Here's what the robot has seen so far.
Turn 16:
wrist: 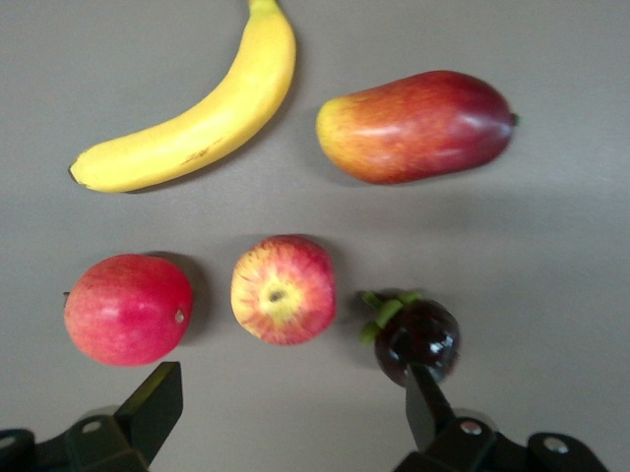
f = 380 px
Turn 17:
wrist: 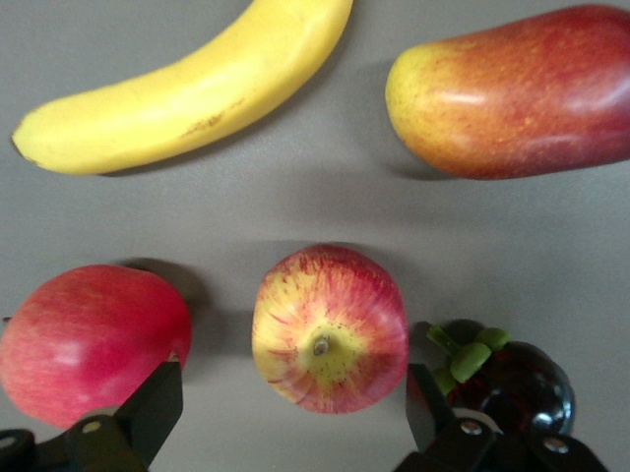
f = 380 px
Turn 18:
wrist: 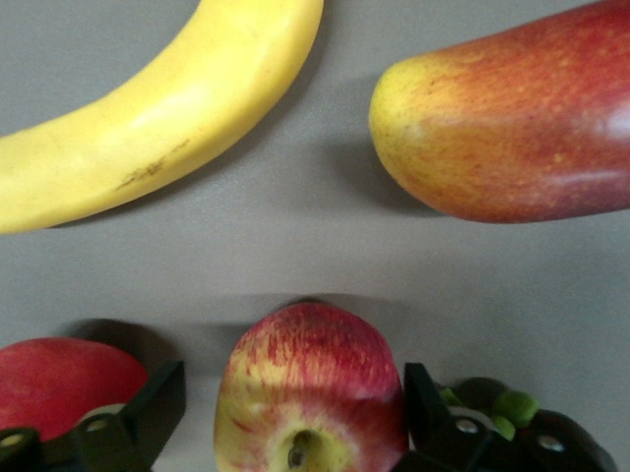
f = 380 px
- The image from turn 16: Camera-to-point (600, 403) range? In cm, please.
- About 29.4 centimetres.
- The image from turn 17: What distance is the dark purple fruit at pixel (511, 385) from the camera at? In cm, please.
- About 17.0 centimetres.
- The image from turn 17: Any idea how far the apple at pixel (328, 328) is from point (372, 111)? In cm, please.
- About 11.2 centimetres.
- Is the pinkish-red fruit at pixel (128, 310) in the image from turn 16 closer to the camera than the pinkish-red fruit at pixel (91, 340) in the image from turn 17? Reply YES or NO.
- NO.
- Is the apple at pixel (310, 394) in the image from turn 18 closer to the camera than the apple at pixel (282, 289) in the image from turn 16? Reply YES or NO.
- YES.
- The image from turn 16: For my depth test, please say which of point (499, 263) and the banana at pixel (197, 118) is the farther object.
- Point (499, 263).
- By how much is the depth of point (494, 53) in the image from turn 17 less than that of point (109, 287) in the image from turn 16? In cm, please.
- 9.0 centimetres.
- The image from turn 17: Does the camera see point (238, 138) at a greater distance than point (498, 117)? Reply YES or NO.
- YES.
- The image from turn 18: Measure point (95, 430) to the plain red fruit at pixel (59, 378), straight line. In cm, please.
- About 4.9 centimetres.
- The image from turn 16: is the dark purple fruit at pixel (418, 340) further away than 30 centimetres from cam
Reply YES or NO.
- NO.
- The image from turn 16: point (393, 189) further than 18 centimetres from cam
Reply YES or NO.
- YES.
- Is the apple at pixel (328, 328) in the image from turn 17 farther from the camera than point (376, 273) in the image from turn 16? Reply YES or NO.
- NO.
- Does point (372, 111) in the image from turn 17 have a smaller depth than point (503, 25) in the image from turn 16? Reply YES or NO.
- YES.
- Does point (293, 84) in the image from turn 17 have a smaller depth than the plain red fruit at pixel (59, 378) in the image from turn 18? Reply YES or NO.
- NO.
